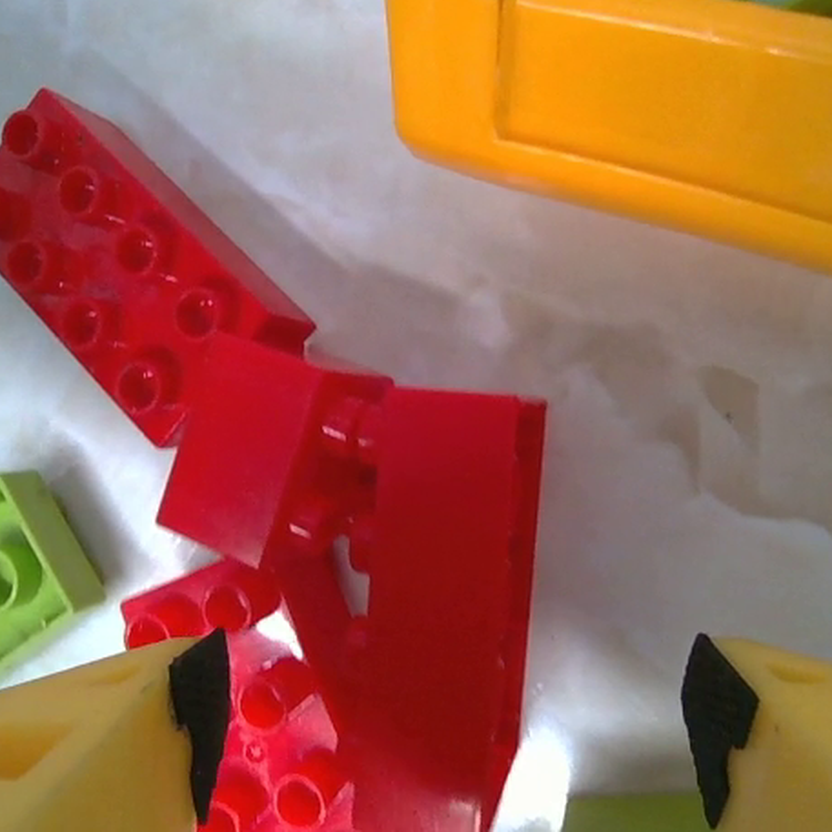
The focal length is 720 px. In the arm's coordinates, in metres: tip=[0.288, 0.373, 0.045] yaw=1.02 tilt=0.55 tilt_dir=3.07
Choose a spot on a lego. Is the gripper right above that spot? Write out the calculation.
Lego: pixel (2, 572)
Where the gripper would land: (465, 659)
Error right in the image ≈ -0.104 m
Error up in the image ≈ 0.003 m
Image right, in the arm's axes = (cos(yaw), sin(yaw)) = (cos(1.02), sin(1.02)) = (0.523, 0.852)
Image up, in the arm's axes = (-sin(yaw), cos(yaw)) = (-0.852, 0.523)
Move = error right * image right + error up * image up = -0.104 * (0.523, 0.852) + 0.003 * (-0.852, 0.523) = (-0.057, -0.087) m
Goal = tip + move = (0.288, 0.373) + (-0.057, -0.087) = (0.231, 0.286) m
Length of the move = sqrt((-0.057)^2 + (-0.087)^2) = 0.104 m
Lined up (within 0.02 m)? 0.104 >= 0.02, so no
